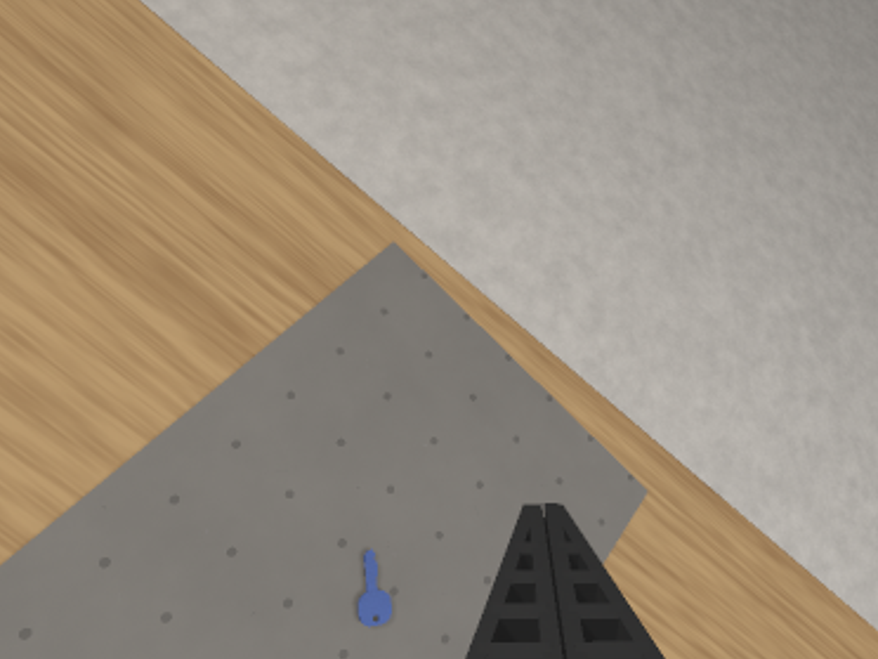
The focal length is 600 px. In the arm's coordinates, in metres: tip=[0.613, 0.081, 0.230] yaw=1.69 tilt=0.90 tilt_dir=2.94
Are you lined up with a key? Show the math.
Key: pixel (374, 596)
Where the gripper would land if lowered straight down: (338, 554)
Offset right in the picture ≈ 0.023 m
Offset up in the picture ≈ -0.025 m
Picture right, in the arm's axes = (cos(yaw), sin(yaw)) = (cos(1.69), sin(1.69)) = (-0.119, 0.993)
Picture up, in the arm's axes = (-sin(yaw), cos(yaw)) = (-0.993, -0.119)
Move = offset right * picture right + offset up * picture up = 0.023 * (-0.119, 0.993) + (-0.025) * (-0.993, -0.119) = (0.022, 0.026) m
Target = tip + move = (0.613, 0.081) + (0.022, 0.026) = (0.635, 0.107) m
Distance to move = sqrt(0.022^2 + 0.026^2) = 0.034 m
Lined up (within 0.02 m)? 0.034 >= 0.02, so no
